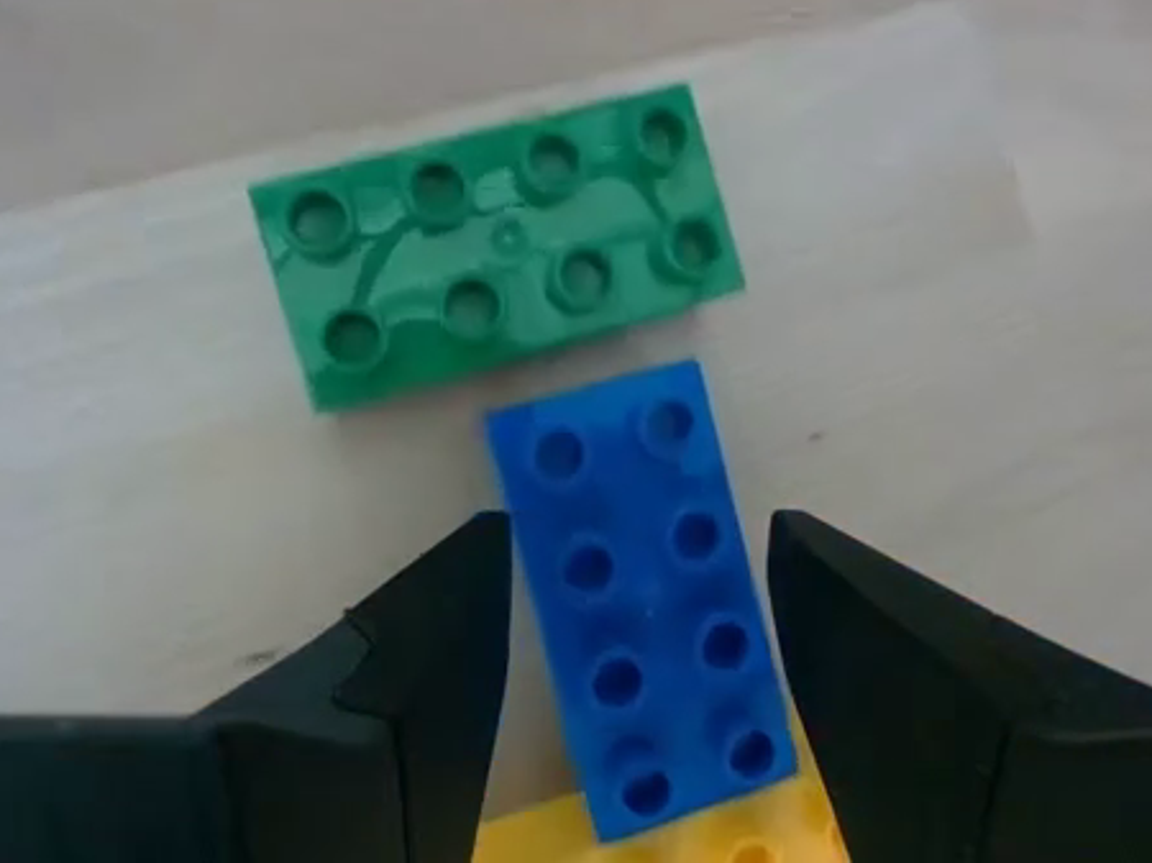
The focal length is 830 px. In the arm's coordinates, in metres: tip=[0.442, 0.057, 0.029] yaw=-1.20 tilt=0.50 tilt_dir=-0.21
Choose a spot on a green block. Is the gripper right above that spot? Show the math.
Green block: pixel (480, 247)
Going straight down, the gripper lands at: (610, 548)
Error right in the picture: about -0.019 m
Error up in the picture: about 0.043 m
Picture right, in the arm's axes = (cos(yaw), sin(yaw)) = (cos(-1.20), sin(-1.20)) = (0.362, -0.932)
Picture up, in the arm's axes = (-sin(yaw), cos(yaw)) = (0.932, 0.362)
Move = error right * picture right + error up * picture up = -0.019 * (0.362, -0.932) + 0.043 * (0.932, 0.362) = (0.033, 0.033) m
Goal = tip + move = (0.442, 0.057) + (0.033, 0.033) = (0.475, 0.090) m
Length of the move = sqrt(0.033^2 + 0.033^2) = 0.047 m
Lined up (within 0.02 m)? 0.047 >= 0.02, so no
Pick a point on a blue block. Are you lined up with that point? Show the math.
Blue block: pixel (605, 451)
Going straight down, the gripper lands at: (610, 548)
Error right in the picture: about -0.001 m
Error up in the picture: about 0.013 m
Picture right, in the arm's axes = (cos(yaw), sin(yaw)) = (cos(-1.20), sin(-1.20)) = (0.362, -0.932)
Picture up, in the arm's axes = (-sin(yaw), cos(yaw)) = (0.932, 0.362)
Move = error right * picture right + error up * picture up = -0.001 * (0.362, -0.932) + 0.013 * (0.932, 0.362) = (0.012, 0.006) m
Goal = tip + move = (0.442, 0.057) + (0.012, 0.006) = (0.454, 0.063) m
Length of the move = sqrt(0.012^2 + 0.006^2) = 0.013 m
Lined up (within 0.02 m)? 0.013 < 0.02, so yes
